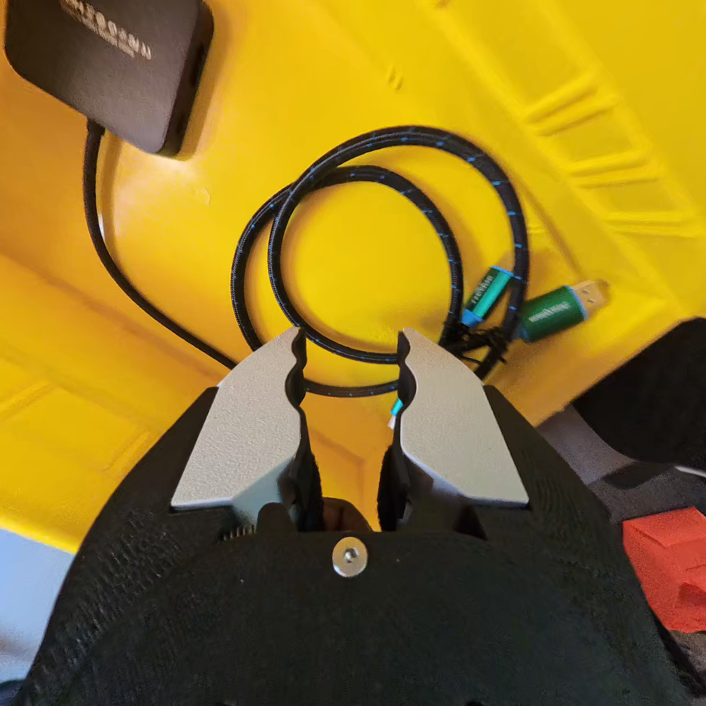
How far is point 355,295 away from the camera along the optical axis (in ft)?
0.54

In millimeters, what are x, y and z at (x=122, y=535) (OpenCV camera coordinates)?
(-44, 35, 56)

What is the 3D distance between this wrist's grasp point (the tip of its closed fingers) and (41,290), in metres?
0.17

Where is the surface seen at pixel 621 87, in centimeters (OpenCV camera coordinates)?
(6.1, -6.0, 6.7)

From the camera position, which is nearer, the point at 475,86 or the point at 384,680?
the point at 384,680

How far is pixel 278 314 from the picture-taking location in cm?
17.1

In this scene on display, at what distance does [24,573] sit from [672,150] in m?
0.44

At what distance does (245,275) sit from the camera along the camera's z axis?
0.16m

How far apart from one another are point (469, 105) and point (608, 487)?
1745 millimetres

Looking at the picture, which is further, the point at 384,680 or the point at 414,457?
the point at 414,457

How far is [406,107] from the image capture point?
13.0cm

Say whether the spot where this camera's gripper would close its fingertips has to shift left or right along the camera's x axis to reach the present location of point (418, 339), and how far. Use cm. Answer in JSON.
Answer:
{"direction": "right", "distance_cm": 2.6}

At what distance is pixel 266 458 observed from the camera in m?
0.07

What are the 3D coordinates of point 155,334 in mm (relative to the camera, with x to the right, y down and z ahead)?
(-119, -11, 178)

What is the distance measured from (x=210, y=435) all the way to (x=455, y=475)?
61 millimetres

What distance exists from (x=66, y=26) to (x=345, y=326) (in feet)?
0.52

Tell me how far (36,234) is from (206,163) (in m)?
0.10

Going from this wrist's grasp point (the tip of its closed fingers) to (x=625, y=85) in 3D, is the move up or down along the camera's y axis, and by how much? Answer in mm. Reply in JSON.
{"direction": "up", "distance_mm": 50}

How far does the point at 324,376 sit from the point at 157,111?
146 millimetres

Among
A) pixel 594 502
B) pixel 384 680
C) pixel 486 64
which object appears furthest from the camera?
pixel 486 64

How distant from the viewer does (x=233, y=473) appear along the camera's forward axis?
0.07 m

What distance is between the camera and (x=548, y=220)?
5.19 inches

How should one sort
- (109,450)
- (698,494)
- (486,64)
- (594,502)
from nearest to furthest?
(594,502), (486,64), (109,450), (698,494)

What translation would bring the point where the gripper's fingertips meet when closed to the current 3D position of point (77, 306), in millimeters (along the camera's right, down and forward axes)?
(-152, -16, 20)

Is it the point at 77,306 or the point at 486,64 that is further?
the point at 77,306

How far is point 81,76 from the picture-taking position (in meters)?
0.12

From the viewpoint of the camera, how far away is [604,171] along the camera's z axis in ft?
0.29
